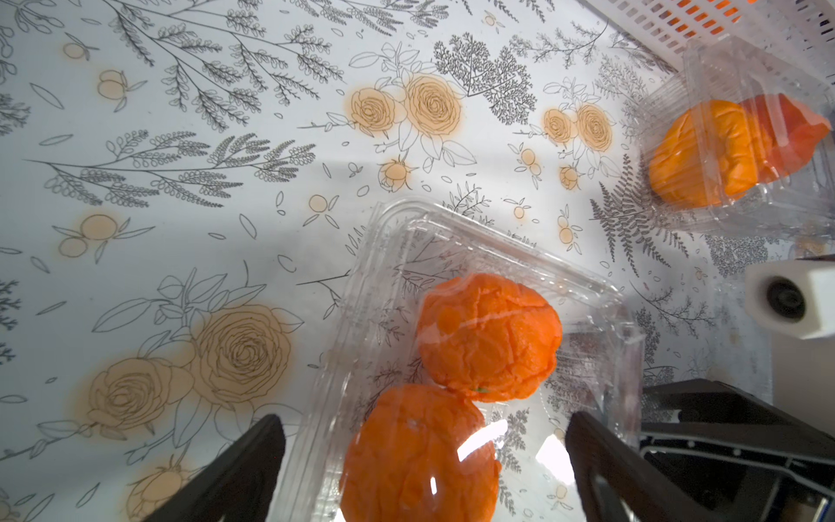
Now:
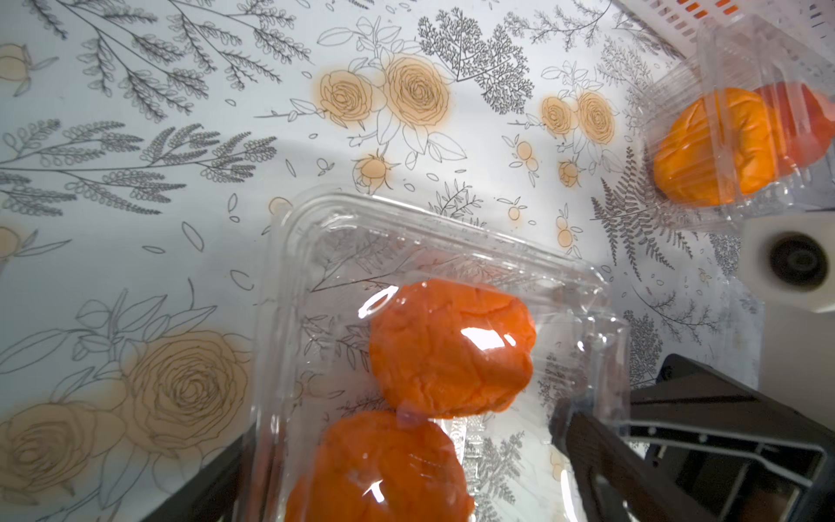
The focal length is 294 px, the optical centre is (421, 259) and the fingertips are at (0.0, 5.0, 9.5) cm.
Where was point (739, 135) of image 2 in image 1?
[725, 141]
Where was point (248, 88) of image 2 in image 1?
[293, 104]
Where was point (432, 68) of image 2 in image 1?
[445, 85]
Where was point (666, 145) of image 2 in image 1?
[659, 151]
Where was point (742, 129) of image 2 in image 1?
[728, 136]
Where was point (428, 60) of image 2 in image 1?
[442, 78]
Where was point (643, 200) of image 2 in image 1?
[640, 202]
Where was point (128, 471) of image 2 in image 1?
[196, 418]
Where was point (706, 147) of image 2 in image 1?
[694, 153]
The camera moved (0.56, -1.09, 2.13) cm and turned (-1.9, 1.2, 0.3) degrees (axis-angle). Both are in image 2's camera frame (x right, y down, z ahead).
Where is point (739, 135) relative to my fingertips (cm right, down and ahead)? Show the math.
Same point in image 1: (725, 141)
Lens distortion: small
With the camera's turn undone = (725, 141) rotated by (1.9, -1.2, -0.3) degrees = (716, 131)
Parallax in x = 716 - 739 = -23 px
Pixels from centre = 716 - 421 = 295 px
Depth = (focal length × move right - pixels from centre × move ahead) / parallax = (294 × 0.56 - 295 × 2.13) / (-23) = (164.64 - 628.35) / (-23) = -463.71 / (-23) = 20.2 cm
Right of the camera ≈ 21.9 cm
Down from the camera ≈ -8.0 cm
From the fingertips = (right, down, depth) - fingertips = (21.9, -8.0, 20.2) - (0.0, 5.0, 9.5) = (21.9, -13.0, 10.7) cm
Between the fingers? no
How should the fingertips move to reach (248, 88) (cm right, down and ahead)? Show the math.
Same point in image 1: (293, 104)
Lens distortion: small
With the camera's turn undone = (293, 104) rotated by (1.9, -1.2, -0.3) degrees = (282, 90)
Parallax in x = 282 - 248 = 34 px
Pixels from centre = 282 - 421 = -139 px
Depth = (focal length × move right - pixels from centre × move ahead) / parallax = (294 × 0.56 - (-139) × 2.13) / 34 = (164.64 - (-296.07)) / 34 = 460.71 / 34 = 13.6 cm
Right of the camera ≈ -8.0 cm
Down from the camera ≈ -7.4 cm
From the fingertips = (right, down, depth) - fingertips = (-8.0, -7.4, 13.6) - (0.0, 5.0, 9.5) = (-8.0, -12.4, 4.1) cm
Between the fingers? no
